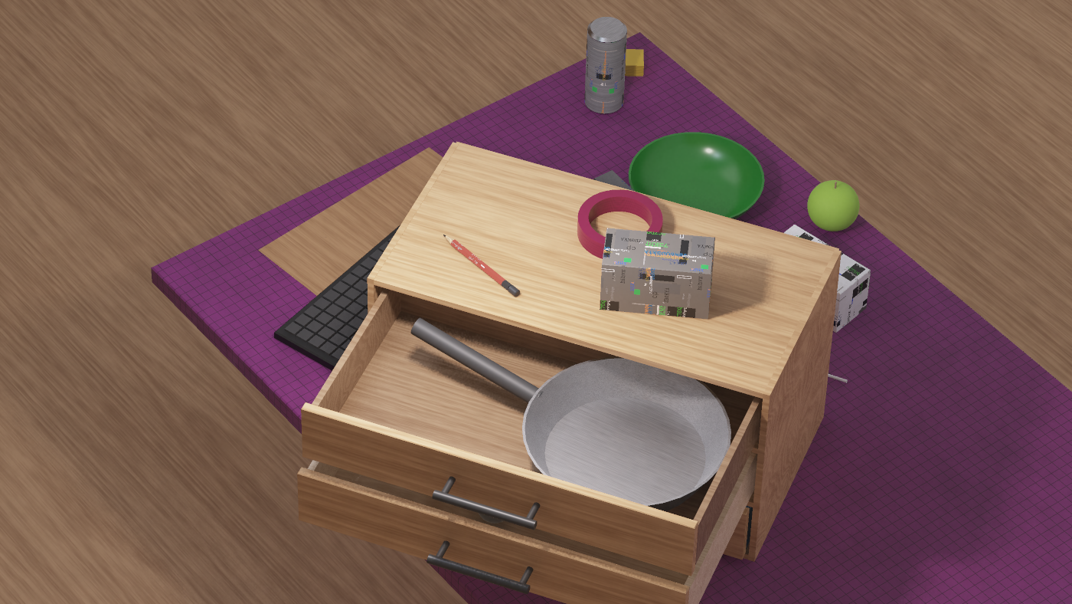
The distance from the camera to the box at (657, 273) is 4.21 meters.
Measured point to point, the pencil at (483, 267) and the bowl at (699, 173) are 0.63 meters apart.
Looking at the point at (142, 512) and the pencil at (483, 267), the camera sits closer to the pencil at (483, 267).
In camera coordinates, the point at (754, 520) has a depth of 4.31 meters.
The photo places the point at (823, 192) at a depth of 4.75 meters.
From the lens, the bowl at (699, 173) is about 4.85 meters away.
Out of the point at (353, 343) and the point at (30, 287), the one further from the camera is the point at (30, 287).
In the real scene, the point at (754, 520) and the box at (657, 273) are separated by 0.33 meters, point to point.
